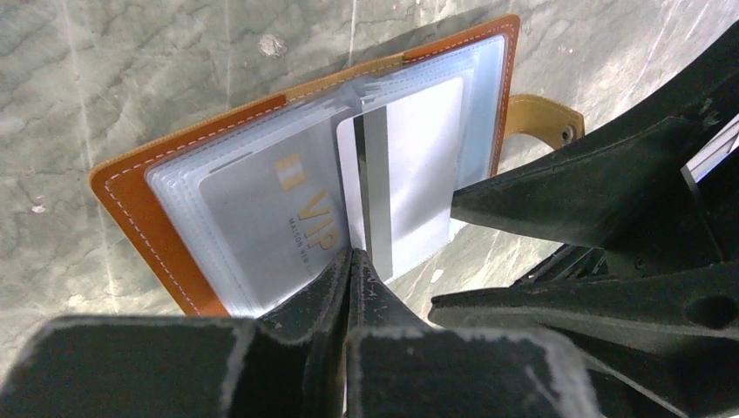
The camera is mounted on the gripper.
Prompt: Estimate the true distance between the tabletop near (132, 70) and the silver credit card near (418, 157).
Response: 96 mm

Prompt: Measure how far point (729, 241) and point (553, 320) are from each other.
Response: 63 mm

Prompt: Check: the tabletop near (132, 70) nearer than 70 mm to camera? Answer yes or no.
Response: no

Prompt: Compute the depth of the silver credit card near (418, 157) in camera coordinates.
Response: 146 mm

